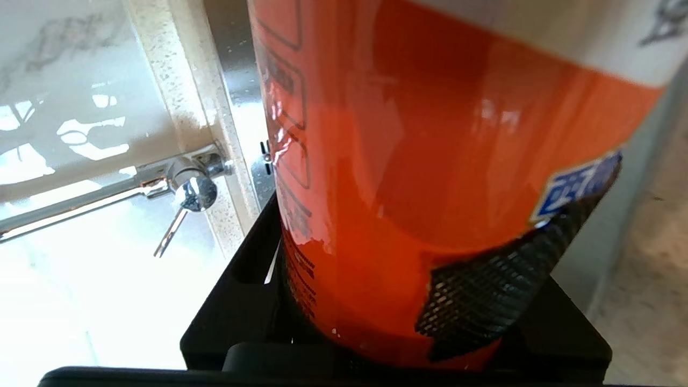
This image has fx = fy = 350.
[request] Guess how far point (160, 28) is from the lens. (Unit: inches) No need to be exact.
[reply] 16 in
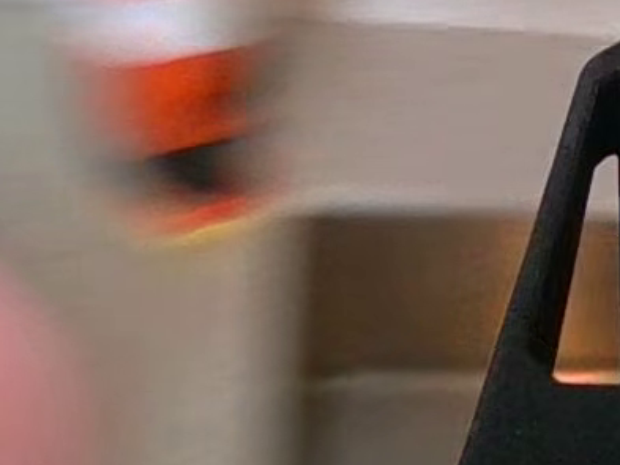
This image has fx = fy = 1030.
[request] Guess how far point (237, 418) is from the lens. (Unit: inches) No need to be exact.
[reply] 15 in
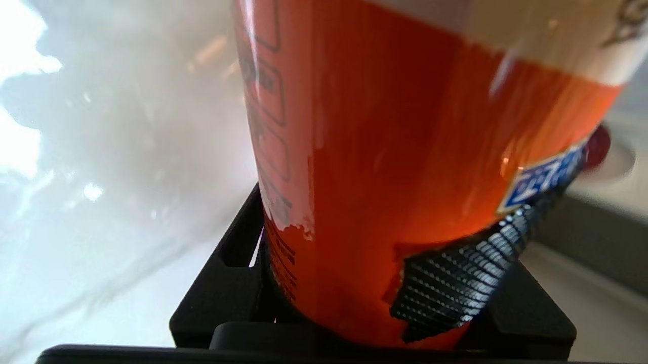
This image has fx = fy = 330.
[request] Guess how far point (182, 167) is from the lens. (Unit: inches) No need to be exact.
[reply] 14 in
